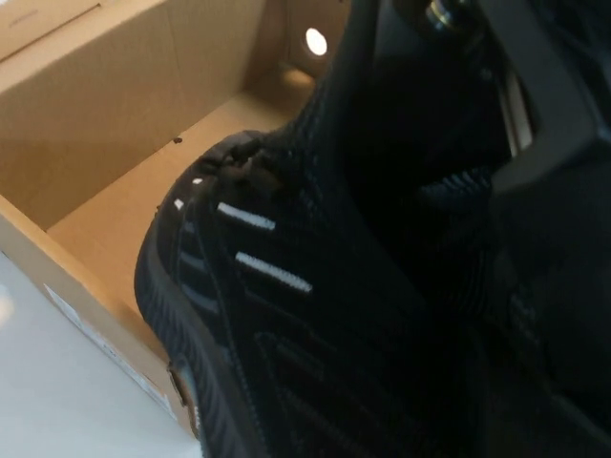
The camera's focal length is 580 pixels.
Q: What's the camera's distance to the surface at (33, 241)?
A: 28.1 cm
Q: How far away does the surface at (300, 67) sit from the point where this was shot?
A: 53.5 cm
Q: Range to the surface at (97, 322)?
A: 30.7 cm
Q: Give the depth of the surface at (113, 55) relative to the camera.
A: 38.9 cm
